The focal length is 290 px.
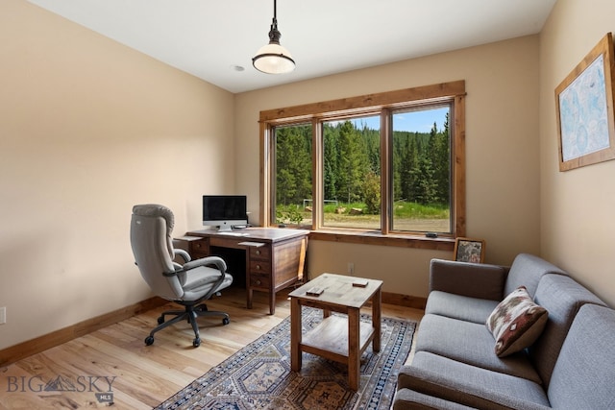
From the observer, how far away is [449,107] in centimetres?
315

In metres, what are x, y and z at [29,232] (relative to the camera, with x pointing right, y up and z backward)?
(-2.19, -0.22, -2.29)

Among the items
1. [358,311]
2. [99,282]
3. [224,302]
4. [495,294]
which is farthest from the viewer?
[224,302]

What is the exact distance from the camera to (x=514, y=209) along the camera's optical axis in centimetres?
278

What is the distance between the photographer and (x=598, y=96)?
156cm

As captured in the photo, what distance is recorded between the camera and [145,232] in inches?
89.6

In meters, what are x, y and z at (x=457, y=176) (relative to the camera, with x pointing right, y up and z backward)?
(1.55, 0.30, -3.00)

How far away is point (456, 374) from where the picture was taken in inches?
53.2

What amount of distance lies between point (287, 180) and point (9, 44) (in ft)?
9.43

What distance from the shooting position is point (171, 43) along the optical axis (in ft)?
9.62

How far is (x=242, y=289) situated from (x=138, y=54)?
2.97 metres

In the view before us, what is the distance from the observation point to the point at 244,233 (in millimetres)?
3363

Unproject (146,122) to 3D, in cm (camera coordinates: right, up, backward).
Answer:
(-175, 90, -315)

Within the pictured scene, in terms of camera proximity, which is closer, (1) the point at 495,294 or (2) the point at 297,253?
(1) the point at 495,294

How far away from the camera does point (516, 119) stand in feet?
9.08

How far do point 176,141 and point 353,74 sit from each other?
228 cm

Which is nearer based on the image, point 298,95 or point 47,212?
point 47,212

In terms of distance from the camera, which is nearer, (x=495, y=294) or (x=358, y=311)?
(x=358, y=311)

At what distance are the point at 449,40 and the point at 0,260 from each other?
13.9 feet

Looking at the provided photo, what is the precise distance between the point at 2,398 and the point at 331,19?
11.7 feet

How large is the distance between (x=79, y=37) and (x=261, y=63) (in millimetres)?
1863

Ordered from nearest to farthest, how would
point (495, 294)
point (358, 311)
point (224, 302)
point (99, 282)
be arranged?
point (358, 311), point (495, 294), point (99, 282), point (224, 302)

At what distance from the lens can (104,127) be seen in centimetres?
277
